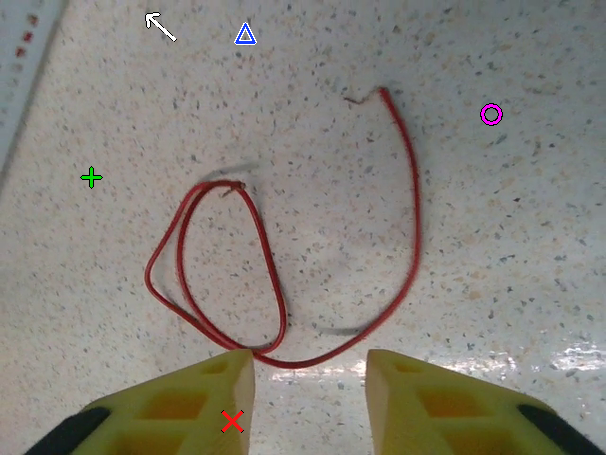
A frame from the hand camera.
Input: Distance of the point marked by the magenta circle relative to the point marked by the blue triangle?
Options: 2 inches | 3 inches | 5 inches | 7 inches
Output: 5 inches
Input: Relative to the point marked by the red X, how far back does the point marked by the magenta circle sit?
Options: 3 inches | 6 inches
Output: 3 inches
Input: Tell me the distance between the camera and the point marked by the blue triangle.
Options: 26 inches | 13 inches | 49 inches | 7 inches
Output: 7 inches
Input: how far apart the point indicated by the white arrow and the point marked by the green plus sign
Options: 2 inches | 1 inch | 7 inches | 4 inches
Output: 4 inches
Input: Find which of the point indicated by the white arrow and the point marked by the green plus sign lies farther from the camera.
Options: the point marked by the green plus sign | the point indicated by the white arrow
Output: the point marked by the green plus sign
